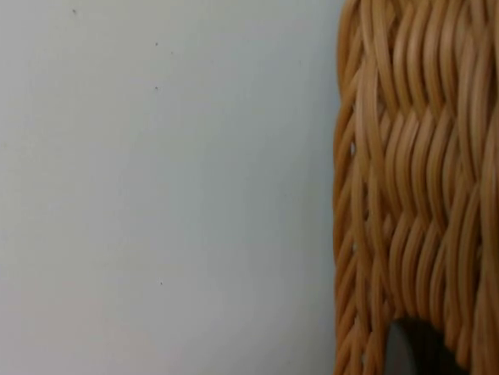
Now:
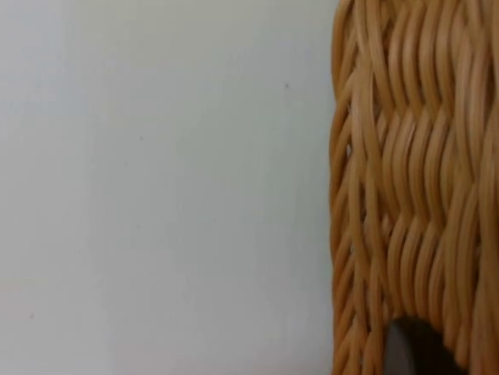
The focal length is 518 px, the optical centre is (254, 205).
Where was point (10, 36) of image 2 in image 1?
out of view
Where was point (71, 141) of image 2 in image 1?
out of view
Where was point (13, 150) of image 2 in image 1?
out of view
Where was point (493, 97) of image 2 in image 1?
moved
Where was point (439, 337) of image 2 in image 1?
on the gripper
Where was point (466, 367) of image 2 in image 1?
on the gripper
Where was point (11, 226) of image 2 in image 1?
out of view
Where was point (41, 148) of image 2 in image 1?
out of view
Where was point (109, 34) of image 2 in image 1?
out of view
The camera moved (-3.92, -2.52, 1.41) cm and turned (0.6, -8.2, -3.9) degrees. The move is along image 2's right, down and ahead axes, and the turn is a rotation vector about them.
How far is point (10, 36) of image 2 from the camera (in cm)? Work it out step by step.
Match in image 1: out of view, so can't triangulate
Depth ≈ 14.3 cm
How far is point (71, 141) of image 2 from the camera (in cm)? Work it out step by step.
Match in image 1: out of view, so can't triangulate
Depth ≈ 15.3 cm
